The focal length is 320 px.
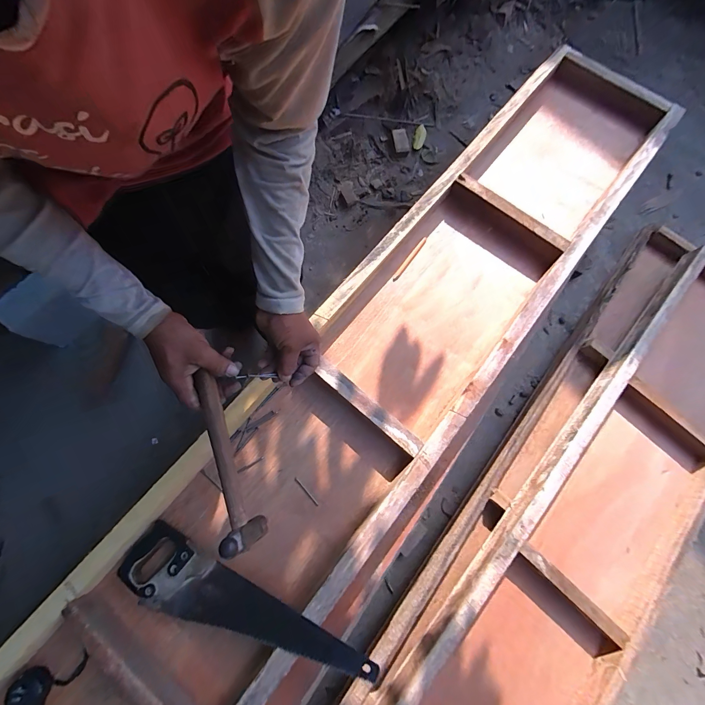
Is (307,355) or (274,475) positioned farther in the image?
(274,475)

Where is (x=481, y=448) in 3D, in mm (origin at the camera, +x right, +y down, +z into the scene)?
(429, 318, 1080)

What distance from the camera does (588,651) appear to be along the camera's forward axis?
825 millimetres

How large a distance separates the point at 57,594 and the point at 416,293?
927 millimetres

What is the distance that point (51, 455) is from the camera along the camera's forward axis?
104.7cm

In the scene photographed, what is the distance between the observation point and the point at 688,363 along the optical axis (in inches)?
44.98

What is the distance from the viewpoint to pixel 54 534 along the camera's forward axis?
969 millimetres

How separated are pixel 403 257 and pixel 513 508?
752mm

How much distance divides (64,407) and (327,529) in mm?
1026

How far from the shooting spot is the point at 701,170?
56.56 inches

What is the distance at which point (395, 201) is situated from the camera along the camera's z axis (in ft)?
4.20

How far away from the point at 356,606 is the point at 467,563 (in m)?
0.44

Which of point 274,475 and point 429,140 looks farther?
point 429,140

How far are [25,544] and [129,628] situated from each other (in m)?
0.65

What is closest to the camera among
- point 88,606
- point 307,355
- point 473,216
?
point 307,355

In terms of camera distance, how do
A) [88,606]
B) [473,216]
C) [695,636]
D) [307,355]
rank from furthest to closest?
1. [695,636]
2. [473,216]
3. [88,606]
4. [307,355]

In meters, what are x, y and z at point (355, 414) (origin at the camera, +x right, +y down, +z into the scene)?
(0.007, 0.142, 0.741)

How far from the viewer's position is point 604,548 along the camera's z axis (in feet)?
2.93

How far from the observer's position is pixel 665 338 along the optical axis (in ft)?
3.91

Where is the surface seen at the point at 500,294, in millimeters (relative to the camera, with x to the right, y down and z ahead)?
(381, -148, 833)

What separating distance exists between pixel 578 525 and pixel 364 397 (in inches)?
29.83

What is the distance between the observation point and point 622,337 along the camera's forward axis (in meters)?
1.10

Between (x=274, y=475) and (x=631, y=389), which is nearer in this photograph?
(x=274, y=475)
